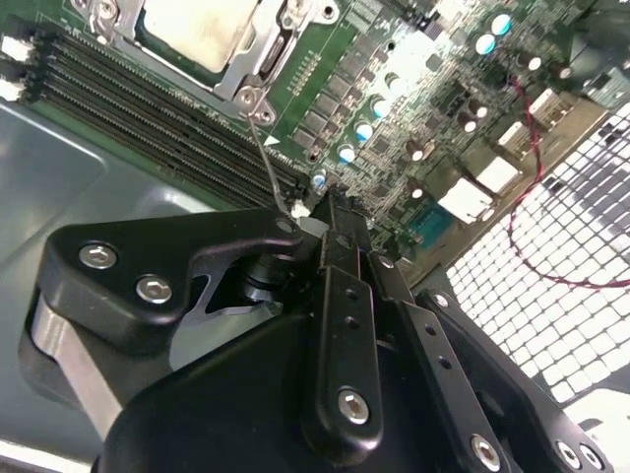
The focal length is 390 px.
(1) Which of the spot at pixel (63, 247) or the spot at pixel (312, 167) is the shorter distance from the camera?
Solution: spot at pixel (63, 247)
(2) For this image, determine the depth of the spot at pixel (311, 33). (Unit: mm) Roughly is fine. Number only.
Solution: 177
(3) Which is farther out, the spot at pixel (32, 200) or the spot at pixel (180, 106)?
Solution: spot at pixel (180, 106)
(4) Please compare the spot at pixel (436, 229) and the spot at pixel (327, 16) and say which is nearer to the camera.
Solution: spot at pixel (327, 16)
